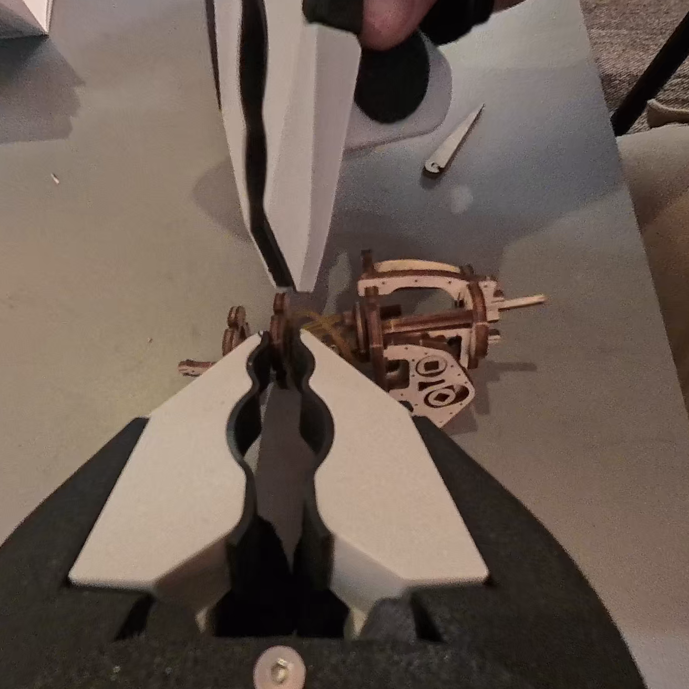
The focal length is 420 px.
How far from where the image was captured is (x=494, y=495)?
3.16 inches

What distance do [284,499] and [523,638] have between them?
0.328 feet

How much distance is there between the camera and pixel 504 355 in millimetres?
177

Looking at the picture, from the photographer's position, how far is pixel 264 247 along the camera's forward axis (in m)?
0.145

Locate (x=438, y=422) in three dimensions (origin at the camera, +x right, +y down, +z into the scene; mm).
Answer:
(31, 28, 151)

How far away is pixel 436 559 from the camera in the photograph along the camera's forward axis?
6.7cm

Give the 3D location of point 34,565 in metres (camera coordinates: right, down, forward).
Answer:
(-0.048, 0.034, 0.057)

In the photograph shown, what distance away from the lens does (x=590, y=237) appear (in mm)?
204

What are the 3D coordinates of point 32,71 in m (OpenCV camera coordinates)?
(-0.171, -0.148, 0.222)

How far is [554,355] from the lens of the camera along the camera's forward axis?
17.8 centimetres

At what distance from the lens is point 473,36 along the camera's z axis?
0.833 ft

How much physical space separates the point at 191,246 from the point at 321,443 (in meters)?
0.125

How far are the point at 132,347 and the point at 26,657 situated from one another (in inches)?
5.19

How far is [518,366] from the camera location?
0.175m

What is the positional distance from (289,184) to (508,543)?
10.0 cm

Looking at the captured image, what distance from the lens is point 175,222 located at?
0.190m

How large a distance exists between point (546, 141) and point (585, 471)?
0.509 ft
